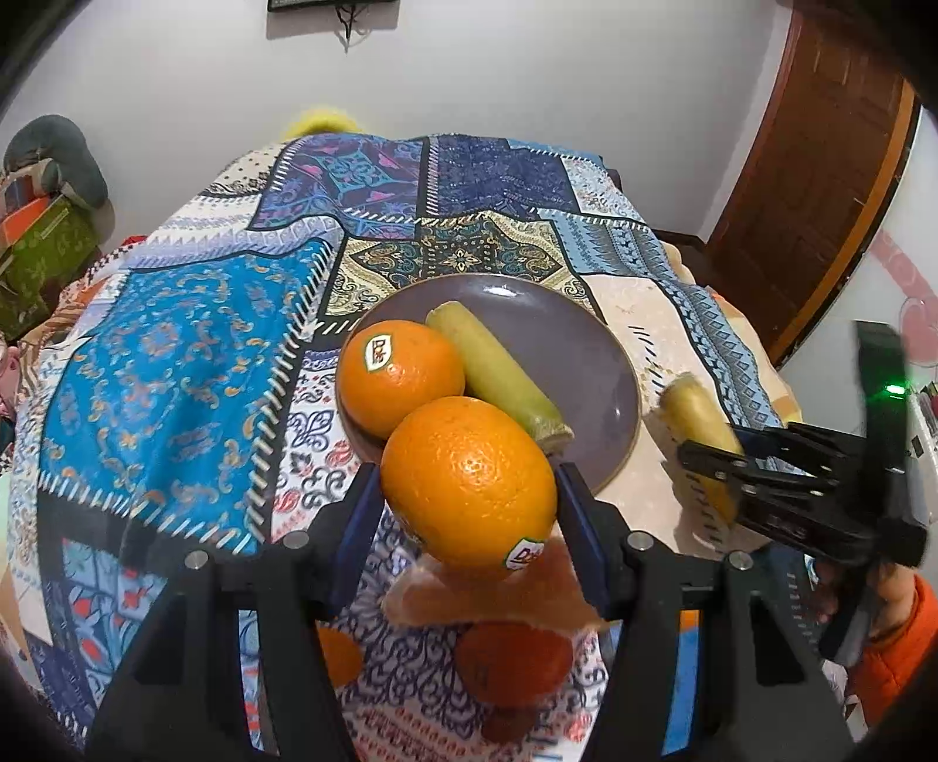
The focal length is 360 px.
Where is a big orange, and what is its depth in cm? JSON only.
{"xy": [396, 366], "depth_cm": 16.5}
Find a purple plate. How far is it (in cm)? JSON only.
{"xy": [568, 353], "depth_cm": 25.3}
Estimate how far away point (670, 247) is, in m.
0.45
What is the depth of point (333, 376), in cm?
22.0
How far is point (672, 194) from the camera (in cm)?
153.1
